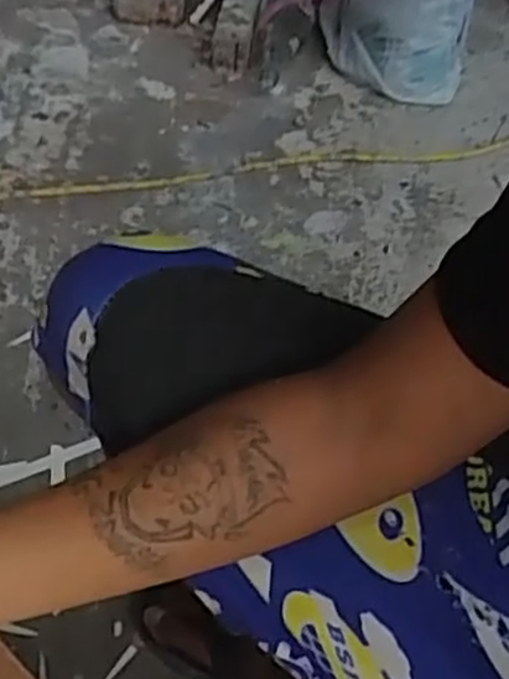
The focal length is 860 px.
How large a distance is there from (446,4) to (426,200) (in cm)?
24.7

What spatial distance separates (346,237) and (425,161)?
0.176 meters

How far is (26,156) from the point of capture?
3.835ft

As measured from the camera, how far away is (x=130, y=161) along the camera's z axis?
116.8cm

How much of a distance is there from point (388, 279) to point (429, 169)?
0.196m

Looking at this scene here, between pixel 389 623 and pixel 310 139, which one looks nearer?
pixel 389 623

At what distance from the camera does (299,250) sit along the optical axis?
3.588 feet

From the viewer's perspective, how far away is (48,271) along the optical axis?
106.7 centimetres

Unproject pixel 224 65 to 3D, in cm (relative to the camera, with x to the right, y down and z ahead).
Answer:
(-4.2, -39.1, 126.6)

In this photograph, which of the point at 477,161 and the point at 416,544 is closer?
the point at 416,544

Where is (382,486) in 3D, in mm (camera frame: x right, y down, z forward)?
(62, 72, 412)

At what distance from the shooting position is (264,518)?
40.6 cm

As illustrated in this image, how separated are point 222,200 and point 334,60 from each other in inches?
12.60

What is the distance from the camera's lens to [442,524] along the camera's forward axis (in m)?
0.453

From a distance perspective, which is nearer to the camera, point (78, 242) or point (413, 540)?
point (413, 540)

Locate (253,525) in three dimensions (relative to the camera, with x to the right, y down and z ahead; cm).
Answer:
(-0.1, 9.0, 40.6)

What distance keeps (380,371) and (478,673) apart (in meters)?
0.162

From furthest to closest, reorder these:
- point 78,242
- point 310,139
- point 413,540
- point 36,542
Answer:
point 310,139
point 78,242
point 413,540
point 36,542

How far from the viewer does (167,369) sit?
0.439 m

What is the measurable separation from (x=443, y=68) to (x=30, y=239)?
62.4 cm

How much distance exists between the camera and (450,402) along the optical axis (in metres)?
0.371

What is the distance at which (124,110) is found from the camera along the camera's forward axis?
123.1 centimetres

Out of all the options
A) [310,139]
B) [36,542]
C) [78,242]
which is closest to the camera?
[36,542]
